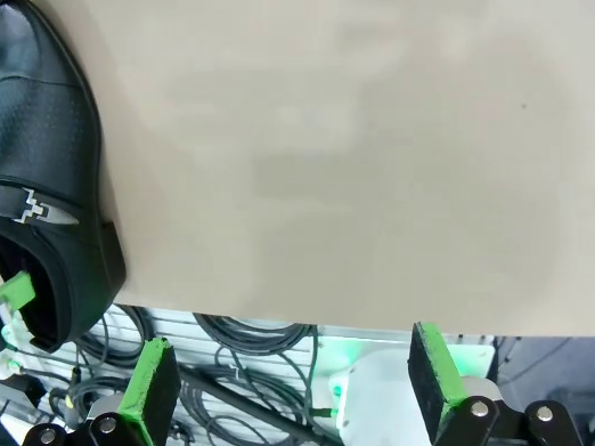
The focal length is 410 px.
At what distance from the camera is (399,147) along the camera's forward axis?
0.815ft

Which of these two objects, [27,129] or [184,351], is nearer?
[27,129]

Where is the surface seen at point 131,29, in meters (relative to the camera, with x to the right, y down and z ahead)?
(-0.110, -0.132, 0.242)

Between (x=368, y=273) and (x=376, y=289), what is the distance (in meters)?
0.02

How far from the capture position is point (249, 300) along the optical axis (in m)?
0.33

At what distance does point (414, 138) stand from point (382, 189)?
0.04 metres

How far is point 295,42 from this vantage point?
0.23 metres

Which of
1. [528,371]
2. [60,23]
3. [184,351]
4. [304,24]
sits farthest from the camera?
[528,371]

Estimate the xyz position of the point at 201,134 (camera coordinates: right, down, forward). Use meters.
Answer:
(-0.065, -0.061, 0.271)

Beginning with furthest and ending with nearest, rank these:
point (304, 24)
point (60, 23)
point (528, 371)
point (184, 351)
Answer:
point (528, 371) > point (184, 351) > point (60, 23) > point (304, 24)

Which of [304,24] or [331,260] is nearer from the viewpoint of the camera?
[304,24]

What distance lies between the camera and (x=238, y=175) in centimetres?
27.9

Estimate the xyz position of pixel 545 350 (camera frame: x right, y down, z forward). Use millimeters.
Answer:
(992, 491, 1385)

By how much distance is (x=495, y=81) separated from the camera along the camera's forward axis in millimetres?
216

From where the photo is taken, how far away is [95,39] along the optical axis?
0.25 m

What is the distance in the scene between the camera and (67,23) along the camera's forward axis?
9.66 inches

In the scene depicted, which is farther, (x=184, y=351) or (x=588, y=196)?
(x=184, y=351)

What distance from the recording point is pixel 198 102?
260 millimetres

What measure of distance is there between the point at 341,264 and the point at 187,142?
0.14m

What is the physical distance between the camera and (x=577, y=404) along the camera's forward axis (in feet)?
4.63

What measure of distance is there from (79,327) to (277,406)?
0.41 metres

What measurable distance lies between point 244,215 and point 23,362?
0.71 metres

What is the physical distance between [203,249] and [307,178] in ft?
0.34
